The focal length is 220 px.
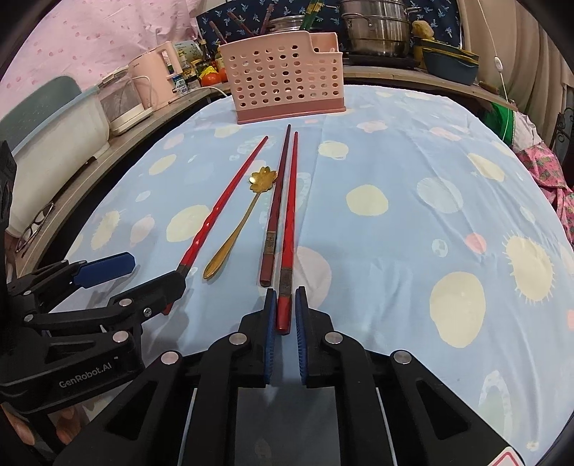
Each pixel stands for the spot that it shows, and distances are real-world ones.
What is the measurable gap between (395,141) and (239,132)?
0.22 metres

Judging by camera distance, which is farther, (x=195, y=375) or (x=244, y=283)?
(x=244, y=283)

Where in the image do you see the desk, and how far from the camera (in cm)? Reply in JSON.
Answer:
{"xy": [412, 232], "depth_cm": 13.9}

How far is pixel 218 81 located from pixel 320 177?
86.0 centimetres

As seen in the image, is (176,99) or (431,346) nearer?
(431,346)

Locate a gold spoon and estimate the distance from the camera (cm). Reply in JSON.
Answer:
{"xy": [236, 229], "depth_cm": 17.1}

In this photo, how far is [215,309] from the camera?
12.9 centimetres

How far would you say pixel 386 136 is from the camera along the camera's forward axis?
0.23 metres

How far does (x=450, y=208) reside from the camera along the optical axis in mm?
146

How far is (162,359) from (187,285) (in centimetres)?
8.9

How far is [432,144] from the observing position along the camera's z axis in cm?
20.8

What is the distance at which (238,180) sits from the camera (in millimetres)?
214

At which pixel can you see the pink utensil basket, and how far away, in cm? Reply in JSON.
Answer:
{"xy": [283, 82], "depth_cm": 27.6}

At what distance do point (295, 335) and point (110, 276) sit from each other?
15.1cm

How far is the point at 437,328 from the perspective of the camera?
9.6cm

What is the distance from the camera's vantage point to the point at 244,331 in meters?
0.09

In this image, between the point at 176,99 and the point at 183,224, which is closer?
the point at 183,224

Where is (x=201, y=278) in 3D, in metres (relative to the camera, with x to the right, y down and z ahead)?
(-0.061, 0.026, 0.146)

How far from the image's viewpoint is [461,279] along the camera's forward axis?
10.9 cm

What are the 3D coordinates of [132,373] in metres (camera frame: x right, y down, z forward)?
(-0.066, 0.056, 0.064)
